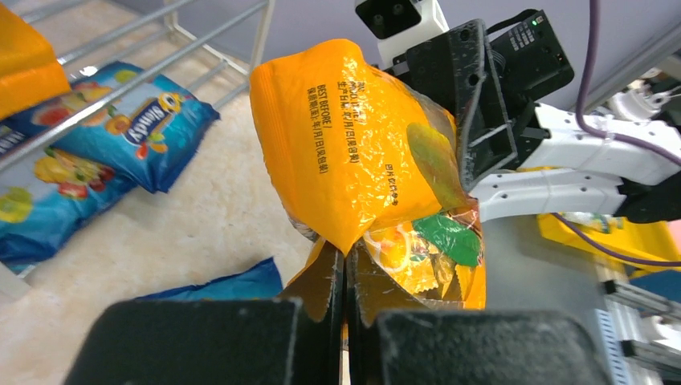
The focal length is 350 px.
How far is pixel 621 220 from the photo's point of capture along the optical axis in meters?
0.846

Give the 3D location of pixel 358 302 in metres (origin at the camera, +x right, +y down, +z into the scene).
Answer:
(0.003, 0.024, 0.074)

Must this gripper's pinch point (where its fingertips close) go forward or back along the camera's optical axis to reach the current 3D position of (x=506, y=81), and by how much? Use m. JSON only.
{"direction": "forward", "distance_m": 0.161}

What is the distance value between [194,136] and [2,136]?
200mm

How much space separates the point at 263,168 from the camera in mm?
577

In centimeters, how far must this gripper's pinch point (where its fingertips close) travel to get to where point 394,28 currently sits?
20.4

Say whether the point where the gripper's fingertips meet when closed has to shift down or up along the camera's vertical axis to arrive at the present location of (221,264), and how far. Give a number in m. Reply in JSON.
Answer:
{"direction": "down", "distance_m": 0.079}

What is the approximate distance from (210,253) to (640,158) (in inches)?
21.43

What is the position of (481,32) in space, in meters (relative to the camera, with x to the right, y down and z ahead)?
(0.090, -0.107, 0.230)

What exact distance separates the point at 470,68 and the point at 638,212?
1.269ft

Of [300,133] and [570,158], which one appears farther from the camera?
[570,158]

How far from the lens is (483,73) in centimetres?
23.5

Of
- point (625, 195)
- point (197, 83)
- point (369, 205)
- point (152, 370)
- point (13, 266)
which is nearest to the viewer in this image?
point (152, 370)

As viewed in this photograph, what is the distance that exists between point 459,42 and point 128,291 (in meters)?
0.447

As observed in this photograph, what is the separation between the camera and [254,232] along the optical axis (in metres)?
0.516

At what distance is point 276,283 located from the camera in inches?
18.42

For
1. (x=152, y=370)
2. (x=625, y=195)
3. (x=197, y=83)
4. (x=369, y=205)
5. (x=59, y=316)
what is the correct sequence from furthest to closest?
(x=197, y=83) → (x=625, y=195) → (x=59, y=316) → (x=369, y=205) → (x=152, y=370)

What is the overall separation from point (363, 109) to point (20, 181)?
16.82 inches

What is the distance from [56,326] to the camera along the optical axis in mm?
375

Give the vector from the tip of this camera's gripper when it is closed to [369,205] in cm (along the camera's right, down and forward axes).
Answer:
(0.8, -1.5, -2.4)

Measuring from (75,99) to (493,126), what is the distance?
0.470 meters

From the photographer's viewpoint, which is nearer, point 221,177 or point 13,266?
point 13,266

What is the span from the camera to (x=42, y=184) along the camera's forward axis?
14.78 inches

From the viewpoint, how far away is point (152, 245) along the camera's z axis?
45.4 centimetres

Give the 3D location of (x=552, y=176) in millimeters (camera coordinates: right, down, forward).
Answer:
(287, -23, 480)

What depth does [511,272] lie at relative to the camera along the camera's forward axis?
2.194 feet
